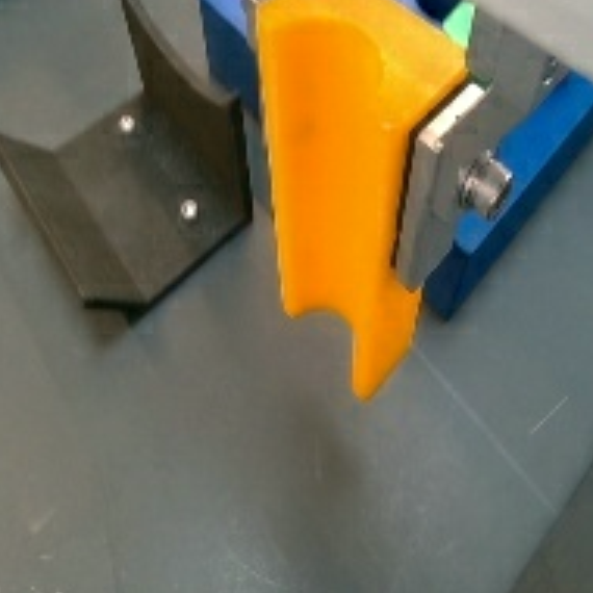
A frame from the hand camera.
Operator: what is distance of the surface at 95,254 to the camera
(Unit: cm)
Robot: Around 27.8 cm
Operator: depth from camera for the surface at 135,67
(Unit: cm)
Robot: Around 37.5 cm
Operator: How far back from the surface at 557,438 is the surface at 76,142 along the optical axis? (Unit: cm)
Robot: Around 8.4 cm
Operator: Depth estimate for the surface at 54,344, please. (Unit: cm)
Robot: Around 27.8 cm
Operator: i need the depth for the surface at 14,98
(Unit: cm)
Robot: Around 36.3 cm
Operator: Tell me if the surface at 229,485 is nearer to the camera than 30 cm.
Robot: Yes
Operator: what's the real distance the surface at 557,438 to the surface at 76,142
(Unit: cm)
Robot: Around 32.4 cm
